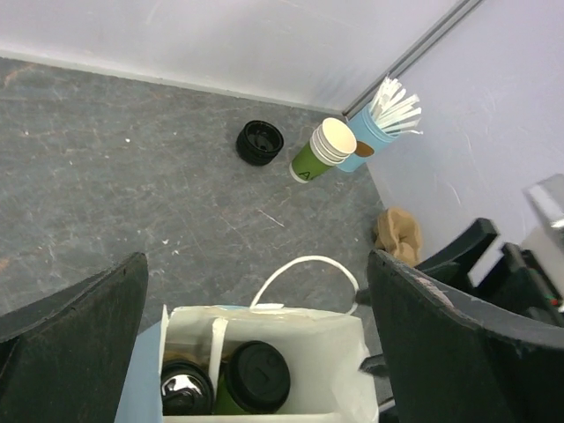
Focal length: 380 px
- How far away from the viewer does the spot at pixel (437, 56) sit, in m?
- Roughly 0.937 metres from the viewpoint.
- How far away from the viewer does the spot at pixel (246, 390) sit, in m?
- Roughly 0.443 metres from the viewpoint.
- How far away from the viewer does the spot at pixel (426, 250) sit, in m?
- Roughly 0.967 metres from the viewpoint.
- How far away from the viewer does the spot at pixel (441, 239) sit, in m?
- Roughly 0.937 metres from the viewpoint.
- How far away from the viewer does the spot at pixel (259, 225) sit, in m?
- Roughly 0.756 metres from the viewpoint.
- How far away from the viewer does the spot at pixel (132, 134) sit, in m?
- Roughly 0.685 metres from the viewpoint.
